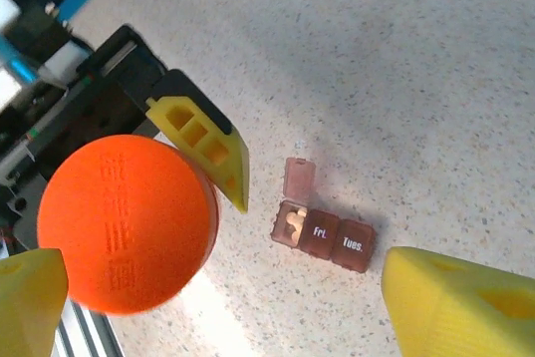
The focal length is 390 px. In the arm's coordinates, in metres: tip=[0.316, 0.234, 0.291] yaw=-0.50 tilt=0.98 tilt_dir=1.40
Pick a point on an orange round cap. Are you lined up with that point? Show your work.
Orange round cap: at (129, 208)
Going straight down, the gripper lands at: (369, 293)
Offset right in the image ≈ -0.027 m
Offset up in the image ≈ 0.016 m
Image right, in the arm's axes = (cos(yaw), sin(yaw)) = (cos(-0.50), sin(-0.50)) = (0.878, -0.479)
Image up, in the arm's axes = (-sin(yaw), cos(yaw)) = (0.479, 0.878)
Move = offset right * image right + offset up * image up = -0.027 * (0.878, -0.479) + 0.016 * (0.479, 0.878) = (-0.016, 0.027) m
Goal = tip + move = (0.316, 0.234) + (-0.016, 0.027) = (0.300, 0.261) m
Distance to move = sqrt((-0.016)^2 + 0.027^2) = 0.031 m
Lined up (within 0.02 m)? 0.031 >= 0.02, so no
